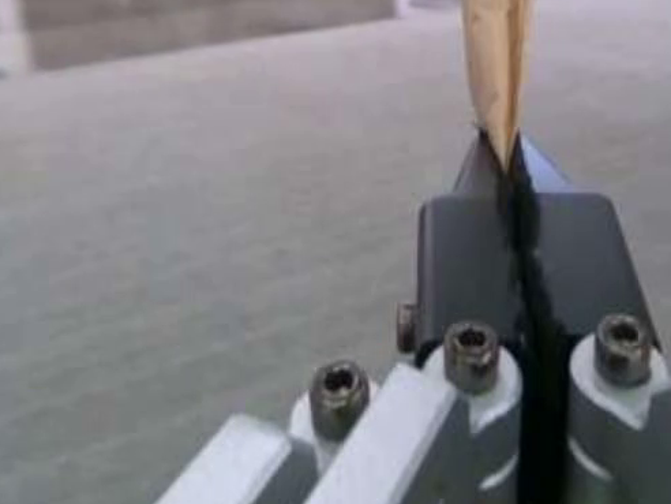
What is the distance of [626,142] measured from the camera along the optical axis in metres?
1.331

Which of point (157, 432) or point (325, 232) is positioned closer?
point (157, 432)

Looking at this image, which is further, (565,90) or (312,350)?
(565,90)

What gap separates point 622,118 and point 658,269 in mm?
535

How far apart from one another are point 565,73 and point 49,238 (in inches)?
48.44

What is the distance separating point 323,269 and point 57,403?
0.411 meters

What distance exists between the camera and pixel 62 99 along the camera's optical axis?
80.80 inches

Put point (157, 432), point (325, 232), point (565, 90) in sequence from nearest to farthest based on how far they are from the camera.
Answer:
1. point (157, 432)
2. point (325, 232)
3. point (565, 90)

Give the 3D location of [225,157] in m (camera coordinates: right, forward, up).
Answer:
(-0.245, 1.593, 0.168)

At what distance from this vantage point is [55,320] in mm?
1128

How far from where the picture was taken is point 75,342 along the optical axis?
1073 mm

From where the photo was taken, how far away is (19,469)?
0.886 meters

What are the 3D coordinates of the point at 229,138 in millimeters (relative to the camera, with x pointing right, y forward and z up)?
(-251, 1688, 213)

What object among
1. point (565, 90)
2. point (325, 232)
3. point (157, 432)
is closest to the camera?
point (157, 432)

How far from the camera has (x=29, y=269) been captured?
1.267 meters

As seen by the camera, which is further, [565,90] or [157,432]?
[565,90]

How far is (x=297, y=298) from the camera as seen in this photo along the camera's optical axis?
1.093 meters

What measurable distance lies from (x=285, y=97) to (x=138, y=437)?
1135 millimetres

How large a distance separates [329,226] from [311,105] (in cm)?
61.8

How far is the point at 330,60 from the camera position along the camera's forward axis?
7.020ft

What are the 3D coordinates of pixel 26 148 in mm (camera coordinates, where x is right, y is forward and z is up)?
(-745, 1765, 198)

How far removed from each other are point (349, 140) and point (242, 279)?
20.88 inches

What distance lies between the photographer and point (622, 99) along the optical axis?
4.967 feet
